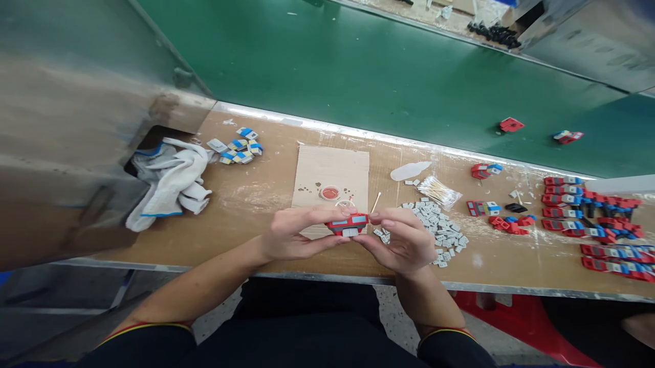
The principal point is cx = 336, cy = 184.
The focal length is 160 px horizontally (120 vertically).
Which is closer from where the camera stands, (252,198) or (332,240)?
(332,240)

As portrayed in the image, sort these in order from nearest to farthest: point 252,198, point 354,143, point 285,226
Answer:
point 285,226
point 252,198
point 354,143

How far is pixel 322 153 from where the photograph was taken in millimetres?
348

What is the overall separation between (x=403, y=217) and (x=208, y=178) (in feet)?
1.145

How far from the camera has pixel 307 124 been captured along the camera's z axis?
14.58 inches

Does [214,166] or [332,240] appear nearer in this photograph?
[332,240]

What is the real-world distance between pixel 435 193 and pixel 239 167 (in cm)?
42.3

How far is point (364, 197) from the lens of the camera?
33.9 centimetres

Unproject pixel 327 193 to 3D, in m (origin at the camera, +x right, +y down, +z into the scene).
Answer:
(-0.019, 0.024, 0.326)

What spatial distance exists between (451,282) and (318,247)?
1.161 ft

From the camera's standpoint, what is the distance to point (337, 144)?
0.365 meters

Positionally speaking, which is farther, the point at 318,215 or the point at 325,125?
the point at 325,125

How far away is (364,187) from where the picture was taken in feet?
1.129

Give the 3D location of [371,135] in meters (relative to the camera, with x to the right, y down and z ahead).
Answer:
(0.084, -0.161, 0.388)

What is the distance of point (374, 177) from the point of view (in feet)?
1.172

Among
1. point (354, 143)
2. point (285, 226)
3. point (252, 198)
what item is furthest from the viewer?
point (354, 143)

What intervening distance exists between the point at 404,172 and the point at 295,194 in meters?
0.229

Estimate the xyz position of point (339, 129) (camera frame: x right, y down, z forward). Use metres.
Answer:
(0.008, -0.175, 0.379)

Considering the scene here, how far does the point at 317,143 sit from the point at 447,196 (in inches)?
13.06

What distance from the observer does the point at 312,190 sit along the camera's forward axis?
32.6 cm

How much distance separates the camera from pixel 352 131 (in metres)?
0.382

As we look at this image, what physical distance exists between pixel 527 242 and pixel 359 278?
0.437 metres

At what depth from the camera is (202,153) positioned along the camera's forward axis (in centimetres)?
28.2
